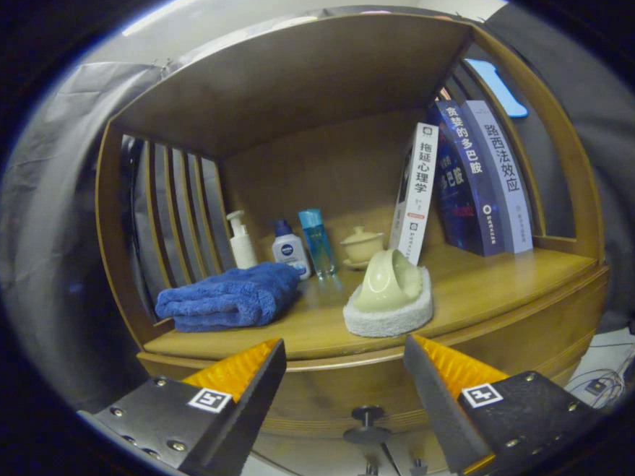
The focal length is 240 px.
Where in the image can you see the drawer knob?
(367,423)

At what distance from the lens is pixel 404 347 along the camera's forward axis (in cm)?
13.7

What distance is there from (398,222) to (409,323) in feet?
0.836

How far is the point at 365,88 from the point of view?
348 millimetres

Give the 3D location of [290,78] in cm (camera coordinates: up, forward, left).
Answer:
(28.6, 28.7, 5.3)

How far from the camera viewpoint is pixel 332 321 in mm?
206

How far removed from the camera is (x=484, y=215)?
250 mm

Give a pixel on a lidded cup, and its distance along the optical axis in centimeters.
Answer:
(362, 246), 38.5 centimeters

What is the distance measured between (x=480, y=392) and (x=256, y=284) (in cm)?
22.6

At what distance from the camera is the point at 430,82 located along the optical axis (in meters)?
0.321

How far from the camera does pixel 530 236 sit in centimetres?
21.1

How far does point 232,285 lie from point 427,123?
0.396 metres

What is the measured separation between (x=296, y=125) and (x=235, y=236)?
0.999ft

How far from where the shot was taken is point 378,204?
18.96 inches

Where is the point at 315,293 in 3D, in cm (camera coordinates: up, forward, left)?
(-8.8, 31.9, 0.4)

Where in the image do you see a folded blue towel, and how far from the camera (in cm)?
(230, 300), 22.9 cm

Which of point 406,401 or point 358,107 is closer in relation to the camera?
point 406,401

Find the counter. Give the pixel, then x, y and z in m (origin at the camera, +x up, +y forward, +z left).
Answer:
(494, 287), at (-0.049, 0.161, -0.154)

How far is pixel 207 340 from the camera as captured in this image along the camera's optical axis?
220 mm

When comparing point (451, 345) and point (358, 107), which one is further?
point (358, 107)

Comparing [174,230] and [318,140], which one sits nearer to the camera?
[174,230]
